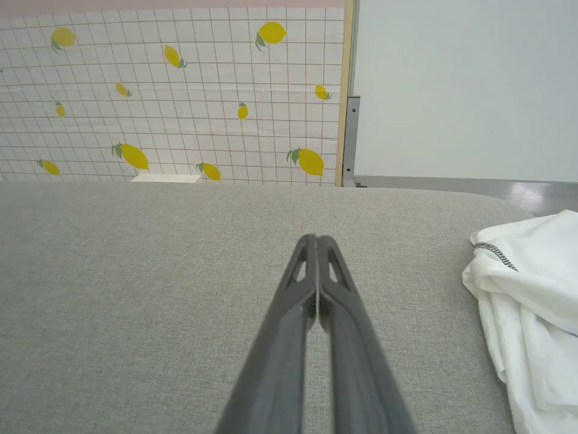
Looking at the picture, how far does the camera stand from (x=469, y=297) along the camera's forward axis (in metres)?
0.254

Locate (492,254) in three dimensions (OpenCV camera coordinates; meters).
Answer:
(0.164, 0.030, 0.229)

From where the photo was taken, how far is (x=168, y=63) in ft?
2.781

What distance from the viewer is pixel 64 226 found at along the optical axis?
36.0 cm

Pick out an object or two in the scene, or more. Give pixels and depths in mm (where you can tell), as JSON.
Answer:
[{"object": "garment", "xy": [559, 307]}, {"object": "wheeled stand", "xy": [517, 90], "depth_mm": 913}]

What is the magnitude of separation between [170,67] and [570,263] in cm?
97.0

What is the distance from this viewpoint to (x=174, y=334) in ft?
0.751

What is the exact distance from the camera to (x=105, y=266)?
0.972 ft

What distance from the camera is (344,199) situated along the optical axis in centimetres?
41.2

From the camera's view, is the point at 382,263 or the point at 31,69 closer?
the point at 382,263

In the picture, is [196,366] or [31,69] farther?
[31,69]

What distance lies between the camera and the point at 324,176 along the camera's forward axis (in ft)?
3.201

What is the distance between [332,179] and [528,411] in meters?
0.844

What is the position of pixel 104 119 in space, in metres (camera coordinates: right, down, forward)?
(-0.593, -0.313, 0.968)

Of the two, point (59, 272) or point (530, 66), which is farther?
point (530, 66)

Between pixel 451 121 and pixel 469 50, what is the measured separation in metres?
0.222

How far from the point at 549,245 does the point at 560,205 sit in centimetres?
112.4

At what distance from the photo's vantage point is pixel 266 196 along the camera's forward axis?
0.418 metres
